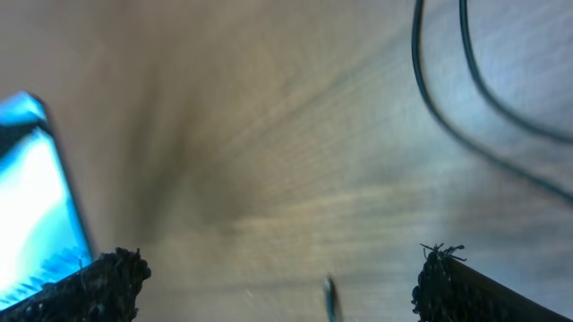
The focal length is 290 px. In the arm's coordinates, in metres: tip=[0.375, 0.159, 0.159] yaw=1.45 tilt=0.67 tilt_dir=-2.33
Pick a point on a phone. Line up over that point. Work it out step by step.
Phone: at (45, 241)
Going straight down, the gripper lands at: (396, 194)
Offset right in the picture ~ -0.173 m
Offset up in the picture ~ -0.022 m
Picture right, in the arm's axes = (cos(yaw), sin(yaw)) = (cos(1.45), sin(1.45)) = (0.121, 0.993)
Picture up, in the arm's axes = (-sin(yaw), cos(yaw)) = (-0.993, 0.121)
Move = offset right * picture right + offset up * picture up = -0.173 * (0.121, 0.993) + (-0.022) * (-0.993, 0.121) = (0.001, -0.174) m
Target = tip + move = (0.375, 0.159) + (0.001, -0.174) = (0.376, -0.015) m
Distance to move = sqrt(0.001**2 + (-0.174)**2) = 0.174 m
Lined up already (within 0.02 m)? 0.174 >= 0.02, so no
